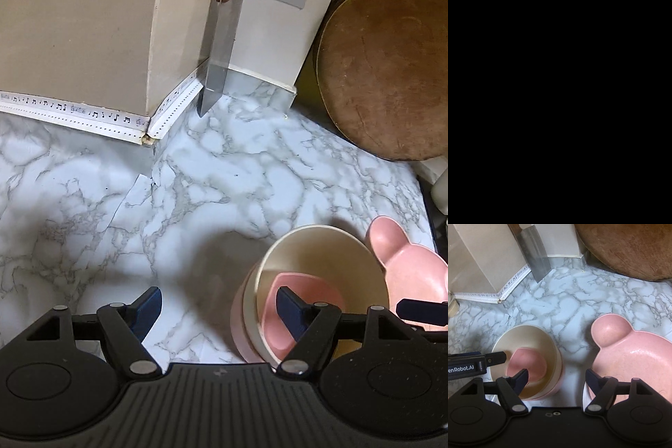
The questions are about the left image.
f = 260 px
how far between the surface at [198, 62] and the surface at [246, 50]
[inches]

roughly 4.1 inches

what is distance of the surface at [39, 290] to the camera
[inches]

roughly 7.7 inches

I want to know how far the round wooden board at [405, 76] is from the camera. [inches]

roughly 11.8 inches

Report the depth value at the cream bowl at [322, 255]. [inches]

roughly 7.3 inches

Seen from the camera, which is farther off, the surface at [246, 50] or the surface at [74, 53]?

the surface at [246, 50]

What's the as-the-crow-flies distance from the cream bowl at [322, 255] to the round wooden board at [405, 76] (inches)?

roughly 14.8 inches

